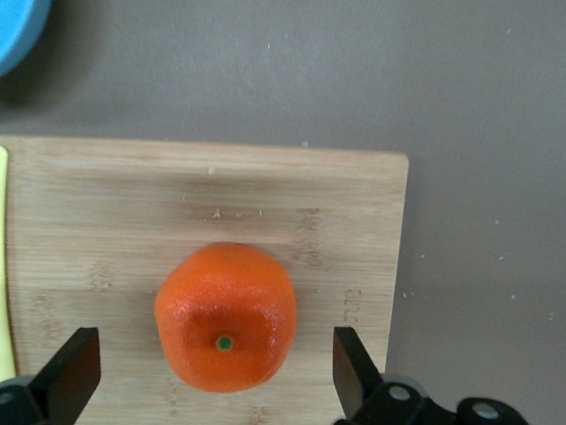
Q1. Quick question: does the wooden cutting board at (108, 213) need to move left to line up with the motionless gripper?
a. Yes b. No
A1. b.

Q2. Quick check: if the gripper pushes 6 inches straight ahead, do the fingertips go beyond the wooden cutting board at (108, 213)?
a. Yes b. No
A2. a.

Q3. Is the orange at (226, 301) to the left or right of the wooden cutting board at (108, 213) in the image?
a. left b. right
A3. b.

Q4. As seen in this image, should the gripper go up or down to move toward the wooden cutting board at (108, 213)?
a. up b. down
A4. a.

